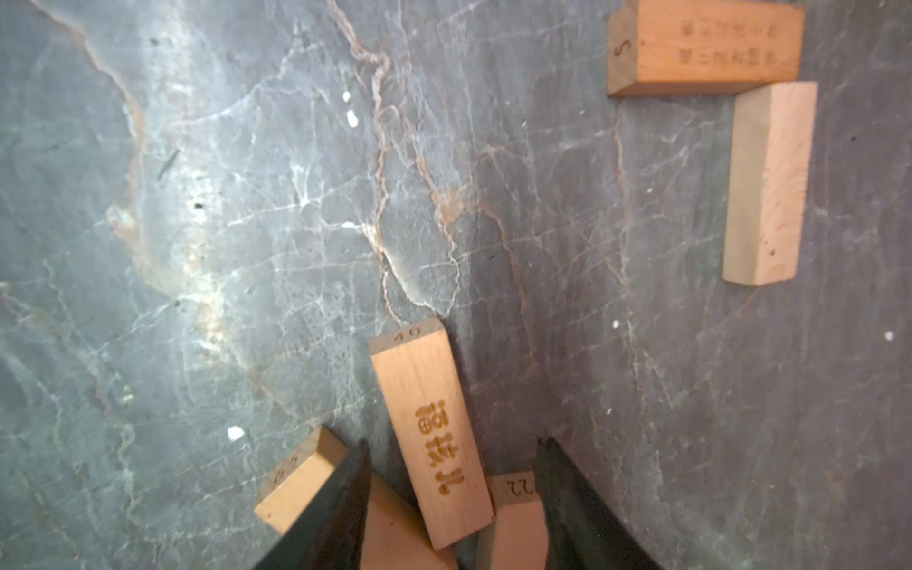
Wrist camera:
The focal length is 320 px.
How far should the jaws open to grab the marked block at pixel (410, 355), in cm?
Maybe 2.4 cm.
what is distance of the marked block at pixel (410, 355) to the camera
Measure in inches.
4.1 in.
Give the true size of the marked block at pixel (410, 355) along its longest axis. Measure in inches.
It measures roughly 2.9 in.
